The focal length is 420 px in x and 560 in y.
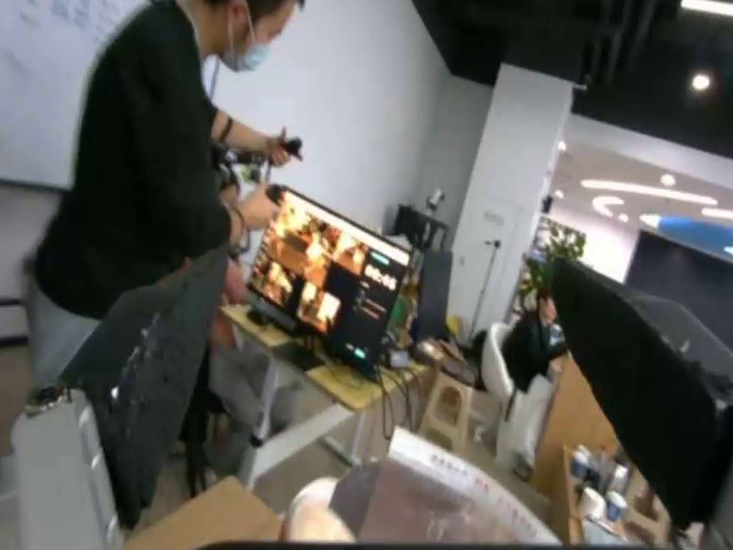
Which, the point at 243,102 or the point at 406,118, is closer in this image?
the point at 243,102

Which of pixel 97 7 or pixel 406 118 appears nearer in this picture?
pixel 97 7

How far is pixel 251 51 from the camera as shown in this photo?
1.046 metres

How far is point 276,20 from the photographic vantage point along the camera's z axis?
1.046m

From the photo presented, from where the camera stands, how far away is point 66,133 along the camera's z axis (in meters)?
2.084

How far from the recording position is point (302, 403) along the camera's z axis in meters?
2.200

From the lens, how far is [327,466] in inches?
101.20

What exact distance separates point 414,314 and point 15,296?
2.165m

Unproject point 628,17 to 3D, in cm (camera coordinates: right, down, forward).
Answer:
(276.9, -203.9, 445.5)

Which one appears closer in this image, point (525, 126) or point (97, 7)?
point (97, 7)

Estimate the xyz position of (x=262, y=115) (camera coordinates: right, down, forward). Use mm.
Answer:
(-807, -922, 3207)

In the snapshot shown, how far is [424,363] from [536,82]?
4.123 meters

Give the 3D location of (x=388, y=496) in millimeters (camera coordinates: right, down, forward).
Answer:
(29, 225, 568)

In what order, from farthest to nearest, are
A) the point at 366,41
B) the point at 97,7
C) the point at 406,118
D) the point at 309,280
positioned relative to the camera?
the point at 406,118
the point at 366,41
the point at 97,7
the point at 309,280

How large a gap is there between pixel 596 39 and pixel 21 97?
548.1cm

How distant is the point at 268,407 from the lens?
174.2 cm

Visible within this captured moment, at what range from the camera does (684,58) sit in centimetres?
498.7

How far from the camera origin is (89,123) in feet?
2.969

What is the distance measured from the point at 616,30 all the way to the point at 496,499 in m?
5.270

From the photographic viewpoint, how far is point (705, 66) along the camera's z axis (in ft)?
16.005

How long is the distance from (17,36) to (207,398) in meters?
1.492

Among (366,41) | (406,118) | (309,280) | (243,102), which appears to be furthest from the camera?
(406,118)

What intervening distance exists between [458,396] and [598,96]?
3822 millimetres
